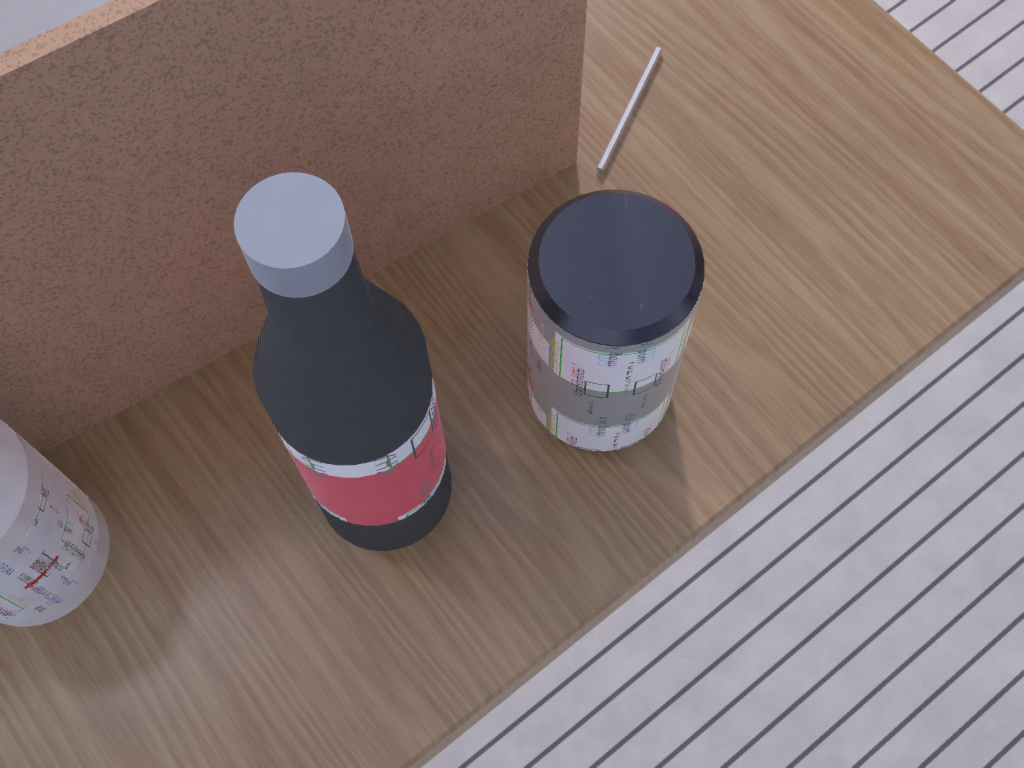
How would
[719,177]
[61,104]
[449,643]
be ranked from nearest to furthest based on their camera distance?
[61,104] < [449,643] < [719,177]

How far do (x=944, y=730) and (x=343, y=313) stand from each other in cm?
109.8

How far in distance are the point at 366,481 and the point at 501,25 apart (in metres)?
0.189

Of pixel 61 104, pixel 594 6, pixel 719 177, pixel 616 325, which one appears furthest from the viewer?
pixel 594 6

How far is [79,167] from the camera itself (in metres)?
0.402

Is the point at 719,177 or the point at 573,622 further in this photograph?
the point at 719,177

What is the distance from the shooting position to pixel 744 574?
4.296ft

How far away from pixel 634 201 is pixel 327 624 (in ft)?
0.728

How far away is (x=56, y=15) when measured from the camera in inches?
24.78

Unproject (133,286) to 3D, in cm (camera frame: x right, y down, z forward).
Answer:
(-15.2, -3.9, 47.4)

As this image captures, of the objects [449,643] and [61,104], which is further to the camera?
[449,643]

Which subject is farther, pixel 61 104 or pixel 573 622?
pixel 573 622

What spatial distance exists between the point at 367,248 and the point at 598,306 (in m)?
0.162

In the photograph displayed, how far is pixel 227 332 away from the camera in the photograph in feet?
1.782

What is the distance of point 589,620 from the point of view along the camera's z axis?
50.8 centimetres

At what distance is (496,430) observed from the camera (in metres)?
0.541

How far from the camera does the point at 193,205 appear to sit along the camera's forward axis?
45.3cm

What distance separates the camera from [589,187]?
59.1cm

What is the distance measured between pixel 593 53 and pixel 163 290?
10.56 inches

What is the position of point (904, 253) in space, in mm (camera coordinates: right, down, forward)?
(191, -63, 574)

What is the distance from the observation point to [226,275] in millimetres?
505

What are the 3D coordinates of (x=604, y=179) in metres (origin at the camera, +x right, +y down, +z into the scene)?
(0.046, -0.103, 0.593)

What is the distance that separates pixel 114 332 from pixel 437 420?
0.489 feet
